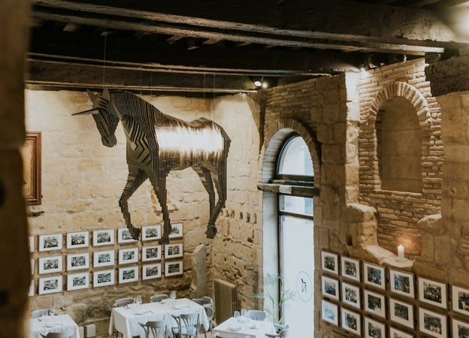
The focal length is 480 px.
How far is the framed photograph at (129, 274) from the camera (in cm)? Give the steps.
Edges: (118, 274), (138, 274)
Actual size ≈ 34.5 cm
Apparent size = 138 - 118 = 20 px
Depth = focal length × actual size / apparent size = 480 × 34.5 / 20 = 828.0 cm
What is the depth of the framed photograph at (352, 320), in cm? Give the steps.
Edges: (341, 307), (360, 336)
Actual size ≈ 42.1 cm
Apparent size = √((360 - 341)² + (336 - 307)²) = 35 px
Depth = focal length × actual size / apparent size = 480 × 42.1 / 35 = 577.4 cm
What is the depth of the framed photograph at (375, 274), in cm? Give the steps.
Edges: (364, 262), (384, 289)
Actual size ≈ 39.1 cm
Apparent size = √((384 - 364)² + (289 - 262)²) = 34 px
Depth = focal length × actual size / apparent size = 480 × 39.1 / 34 = 552.0 cm
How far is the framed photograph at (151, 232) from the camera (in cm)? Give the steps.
Edges: (141, 232), (161, 232)
Actual size ≈ 34.5 cm
Apparent size = 161 - 141 = 20 px
Depth = focal length × actual size / apparent size = 480 × 34.5 / 20 = 828.0 cm
